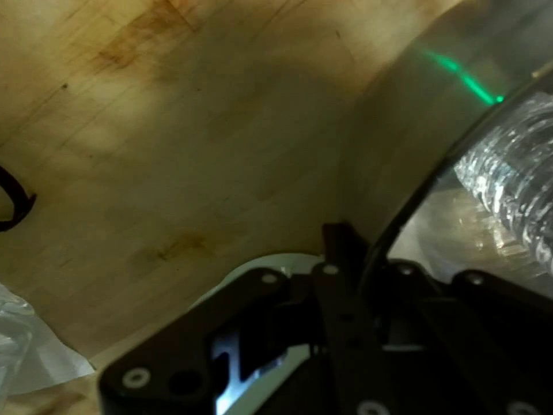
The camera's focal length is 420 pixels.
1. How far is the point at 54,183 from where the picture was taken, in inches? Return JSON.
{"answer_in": 10.9}
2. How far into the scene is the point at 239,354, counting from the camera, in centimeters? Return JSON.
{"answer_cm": 11.2}
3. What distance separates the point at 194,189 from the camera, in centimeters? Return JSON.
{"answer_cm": 29.4}
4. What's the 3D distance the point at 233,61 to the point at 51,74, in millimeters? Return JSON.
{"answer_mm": 102}
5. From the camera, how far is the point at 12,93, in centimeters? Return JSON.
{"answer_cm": 23.7}
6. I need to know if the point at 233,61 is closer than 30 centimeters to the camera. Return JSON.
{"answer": true}
